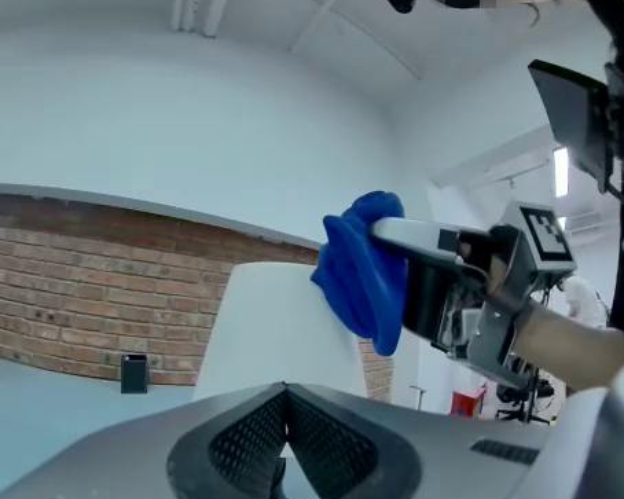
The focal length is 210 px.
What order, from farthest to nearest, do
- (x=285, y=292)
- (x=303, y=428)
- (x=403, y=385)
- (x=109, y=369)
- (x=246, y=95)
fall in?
(x=403, y=385) > (x=246, y=95) > (x=109, y=369) > (x=285, y=292) > (x=303, y=428)

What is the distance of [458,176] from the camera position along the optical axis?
1516 mm

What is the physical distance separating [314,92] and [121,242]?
5.151 feet

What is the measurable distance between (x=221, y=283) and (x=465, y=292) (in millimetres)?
837

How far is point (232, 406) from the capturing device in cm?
6.9

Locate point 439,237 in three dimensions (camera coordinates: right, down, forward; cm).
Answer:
(10.6, -1.2, 16.5)

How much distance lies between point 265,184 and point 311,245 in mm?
360

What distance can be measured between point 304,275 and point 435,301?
5.34 inches

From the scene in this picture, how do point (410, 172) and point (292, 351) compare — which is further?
point (410, 172)

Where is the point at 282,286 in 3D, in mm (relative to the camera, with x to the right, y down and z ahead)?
(-29, 36, 198)

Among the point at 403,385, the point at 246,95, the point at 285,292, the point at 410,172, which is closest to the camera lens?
the point at 285,292

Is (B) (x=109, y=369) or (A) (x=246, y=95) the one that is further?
(A) (x=246, y=95)

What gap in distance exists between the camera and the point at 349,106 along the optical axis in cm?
162.2

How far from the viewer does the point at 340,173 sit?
1.251 m

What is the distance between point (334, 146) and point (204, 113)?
0.794m

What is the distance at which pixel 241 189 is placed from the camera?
0.847 metres

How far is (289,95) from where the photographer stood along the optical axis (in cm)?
122.9

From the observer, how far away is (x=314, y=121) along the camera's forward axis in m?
1.275

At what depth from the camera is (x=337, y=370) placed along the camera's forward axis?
0.185 metres

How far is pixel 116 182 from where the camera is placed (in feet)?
1.837

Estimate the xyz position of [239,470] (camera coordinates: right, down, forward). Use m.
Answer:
(-0.026, 0.085, 0.050)

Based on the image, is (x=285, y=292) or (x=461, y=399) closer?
(x=285, y=292)

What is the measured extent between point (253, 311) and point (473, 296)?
0.694 feet
